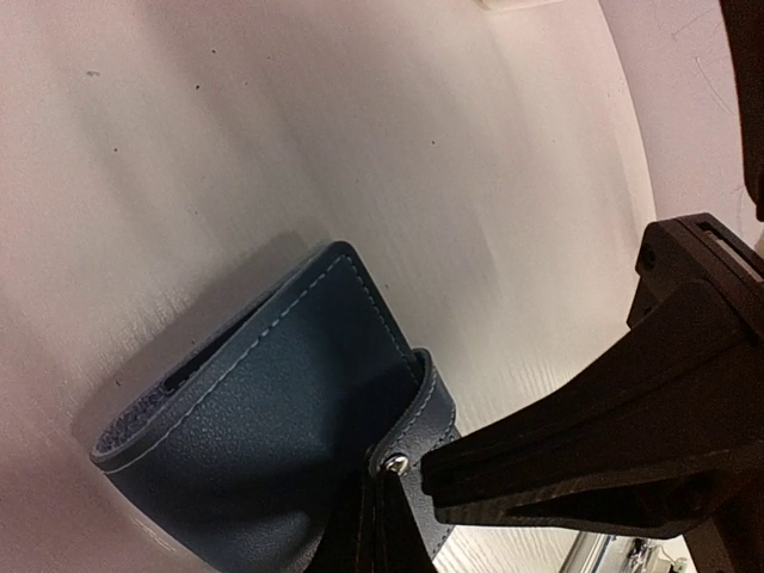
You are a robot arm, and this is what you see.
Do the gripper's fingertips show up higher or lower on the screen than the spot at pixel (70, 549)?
higher
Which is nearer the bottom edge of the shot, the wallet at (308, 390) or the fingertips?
the fingertips
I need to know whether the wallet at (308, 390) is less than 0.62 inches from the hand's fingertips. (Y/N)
N
